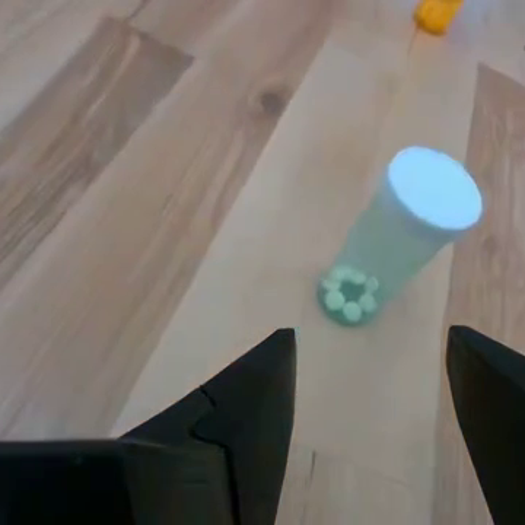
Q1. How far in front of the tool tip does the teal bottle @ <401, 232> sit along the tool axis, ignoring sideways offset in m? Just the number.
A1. 0.015

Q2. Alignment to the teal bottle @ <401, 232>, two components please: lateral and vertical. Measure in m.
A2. right: 0.008, then up: 0.024

